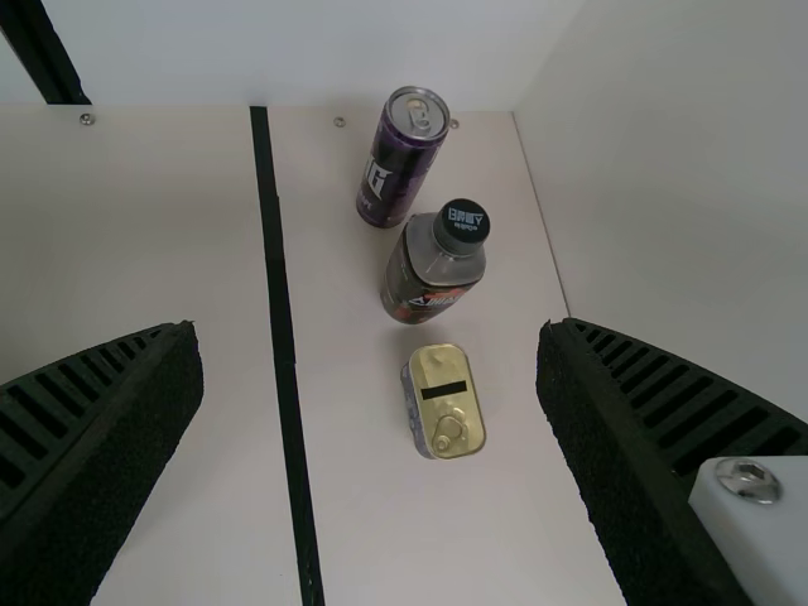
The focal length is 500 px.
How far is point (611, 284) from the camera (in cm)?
49.1
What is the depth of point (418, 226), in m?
0.398
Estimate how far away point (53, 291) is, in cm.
43.4
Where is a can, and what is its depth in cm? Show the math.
Location: (413, 123)
Edge pixels: (372, 148), (430, 166)
Apparent size = √((430 - 372)² + (166 - 148)²) = 61 px
Physical size ≈ 5.3 cm
Depth = focal length × physical size / apparent size = 500 × 5.3 / 61 = 43.4 cm
